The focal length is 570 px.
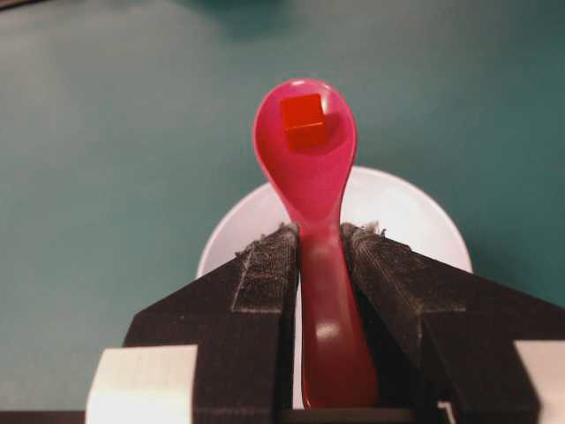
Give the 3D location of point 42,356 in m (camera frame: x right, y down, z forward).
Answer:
(-0.162, 0.093, 0.392)

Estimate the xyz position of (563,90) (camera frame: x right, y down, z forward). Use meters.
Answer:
(0.226, -0.103, 0.455)

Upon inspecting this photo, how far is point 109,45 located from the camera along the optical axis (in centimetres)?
56.6

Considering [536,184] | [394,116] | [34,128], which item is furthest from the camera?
[34,128]

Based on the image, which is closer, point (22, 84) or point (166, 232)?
point (166, 232)

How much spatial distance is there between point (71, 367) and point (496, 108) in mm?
371

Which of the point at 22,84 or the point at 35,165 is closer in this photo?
the point at 35,165

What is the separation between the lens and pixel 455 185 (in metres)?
0.421

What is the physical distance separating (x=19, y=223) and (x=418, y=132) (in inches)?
12.84

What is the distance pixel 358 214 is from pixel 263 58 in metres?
0.218

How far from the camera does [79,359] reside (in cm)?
38.7

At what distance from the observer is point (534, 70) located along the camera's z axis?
1.546 feet

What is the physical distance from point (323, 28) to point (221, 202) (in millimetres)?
208

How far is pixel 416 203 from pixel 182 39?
321 mm

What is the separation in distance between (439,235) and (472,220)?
0.273ft

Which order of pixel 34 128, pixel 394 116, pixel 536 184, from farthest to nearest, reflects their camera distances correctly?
1. pixel 34 128
2. pixel 394 116
3. pixel 536 184

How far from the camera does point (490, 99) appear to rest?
46.1 cm

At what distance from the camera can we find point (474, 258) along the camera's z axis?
1.268 ft

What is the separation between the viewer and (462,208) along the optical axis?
0.410 m

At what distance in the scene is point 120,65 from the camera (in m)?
0.547

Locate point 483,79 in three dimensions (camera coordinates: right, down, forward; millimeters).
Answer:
(168, -116, 473)

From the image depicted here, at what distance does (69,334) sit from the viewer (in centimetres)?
39.8
